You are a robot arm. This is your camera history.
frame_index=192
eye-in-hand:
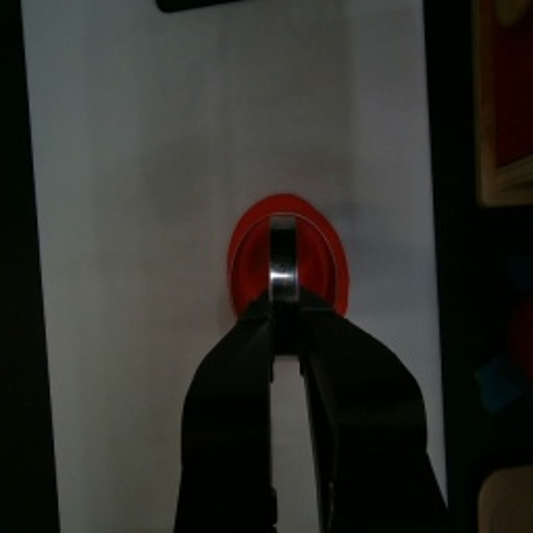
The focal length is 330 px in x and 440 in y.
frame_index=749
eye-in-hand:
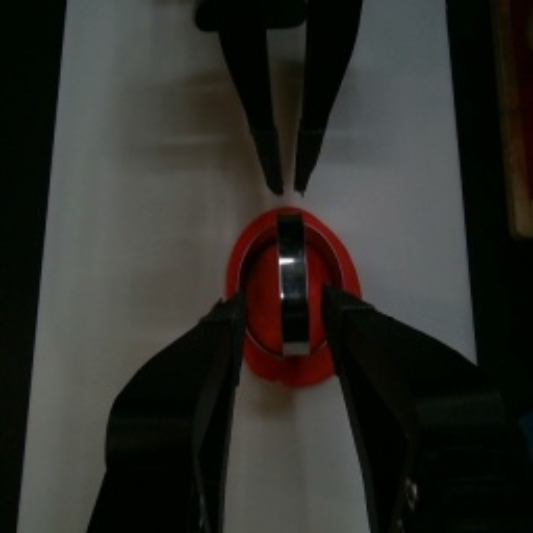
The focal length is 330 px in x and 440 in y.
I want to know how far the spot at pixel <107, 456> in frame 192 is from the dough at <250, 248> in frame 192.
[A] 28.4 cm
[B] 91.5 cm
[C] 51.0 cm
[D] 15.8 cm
D
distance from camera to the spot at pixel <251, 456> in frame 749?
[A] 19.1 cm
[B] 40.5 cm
A
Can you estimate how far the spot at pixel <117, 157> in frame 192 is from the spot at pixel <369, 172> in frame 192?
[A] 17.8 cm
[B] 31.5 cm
A
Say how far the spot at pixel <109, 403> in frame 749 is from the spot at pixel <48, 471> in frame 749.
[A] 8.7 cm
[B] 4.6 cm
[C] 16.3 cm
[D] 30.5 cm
B
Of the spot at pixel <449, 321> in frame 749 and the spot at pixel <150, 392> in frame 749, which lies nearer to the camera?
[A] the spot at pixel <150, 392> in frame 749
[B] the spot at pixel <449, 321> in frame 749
A
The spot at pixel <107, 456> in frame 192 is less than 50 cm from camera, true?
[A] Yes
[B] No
A
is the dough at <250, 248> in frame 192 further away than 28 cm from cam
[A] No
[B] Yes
A
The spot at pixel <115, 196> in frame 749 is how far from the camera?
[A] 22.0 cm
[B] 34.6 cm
A
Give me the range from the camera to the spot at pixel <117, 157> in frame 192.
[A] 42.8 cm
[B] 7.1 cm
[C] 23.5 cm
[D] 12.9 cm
C
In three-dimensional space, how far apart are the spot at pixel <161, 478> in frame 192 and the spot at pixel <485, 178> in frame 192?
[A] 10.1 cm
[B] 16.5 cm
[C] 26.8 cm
C
